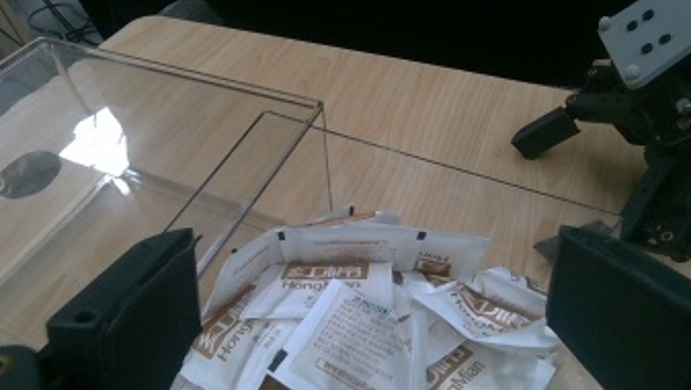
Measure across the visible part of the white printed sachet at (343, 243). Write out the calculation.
Physical size ~ 6.7 cm
Endpoints: (279, 239), (416, 249)
Apparent size = sqrt((416 - 279)**2 + (249 - 239)**2) = 137 px
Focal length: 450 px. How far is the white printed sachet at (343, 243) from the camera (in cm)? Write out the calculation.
Distance from the camera = focal length * physical size / apparent size = 450 * 6.7 / 137 = 22.0 cm
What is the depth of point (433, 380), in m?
0.18
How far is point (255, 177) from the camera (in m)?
0.20
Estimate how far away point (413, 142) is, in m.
0.35
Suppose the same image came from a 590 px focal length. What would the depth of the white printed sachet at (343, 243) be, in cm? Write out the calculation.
Distance from the camera = focal length * physical size / apparent size = 590 * 6.7 / 137 = 28.9 cm
